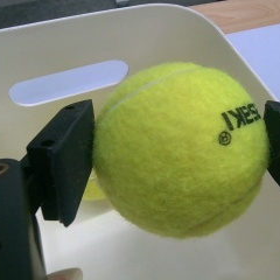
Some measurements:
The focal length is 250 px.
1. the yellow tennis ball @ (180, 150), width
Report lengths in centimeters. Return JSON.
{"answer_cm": 6.8}
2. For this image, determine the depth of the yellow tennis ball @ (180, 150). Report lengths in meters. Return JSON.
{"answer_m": 0.084}
